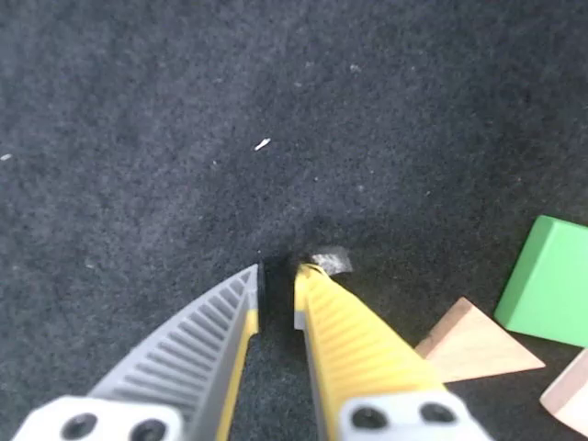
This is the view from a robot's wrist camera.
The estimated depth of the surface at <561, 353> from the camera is 13.8 centimetres.
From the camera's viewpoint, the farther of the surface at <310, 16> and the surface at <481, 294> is the surface at <481, 294>.
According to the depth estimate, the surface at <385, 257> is 12.6 centimetres from the camera.
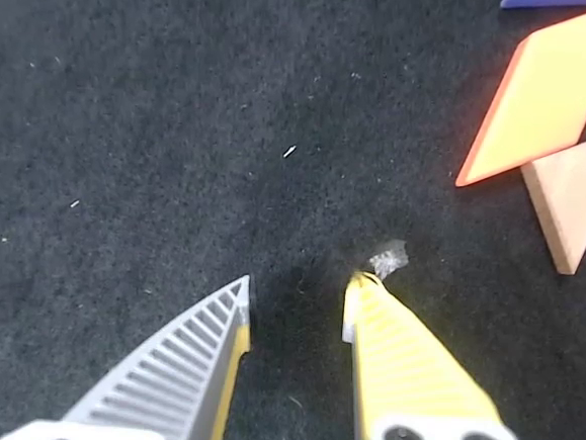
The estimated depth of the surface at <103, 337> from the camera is 14.1 centimetres.
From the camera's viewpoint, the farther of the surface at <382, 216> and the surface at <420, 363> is the surface at <382, 216>.
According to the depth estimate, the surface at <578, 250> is 13.4 centimetres from the camera.
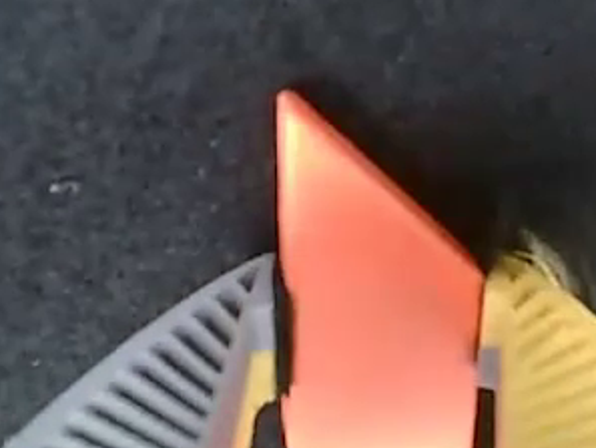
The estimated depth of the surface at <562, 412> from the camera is 9.4 centimetres.
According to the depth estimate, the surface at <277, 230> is 10.9 centimetres from the camera.
